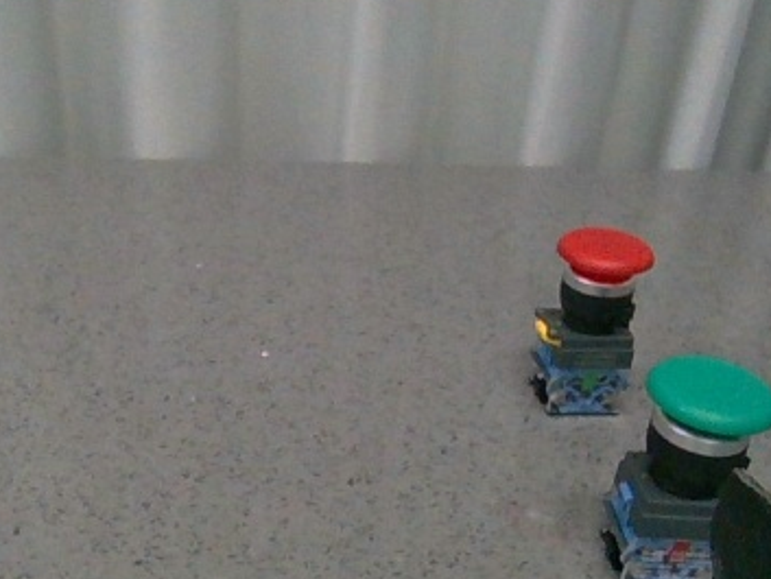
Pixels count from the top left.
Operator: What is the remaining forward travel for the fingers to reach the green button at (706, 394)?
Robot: 14.3 cm
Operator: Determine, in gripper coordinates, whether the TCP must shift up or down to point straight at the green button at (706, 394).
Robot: down
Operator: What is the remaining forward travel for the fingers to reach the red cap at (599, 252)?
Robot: 24.5 cm
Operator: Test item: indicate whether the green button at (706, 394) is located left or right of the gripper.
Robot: right
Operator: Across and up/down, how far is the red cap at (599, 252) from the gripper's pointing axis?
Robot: right 13.1 cm / down 8.1 cm
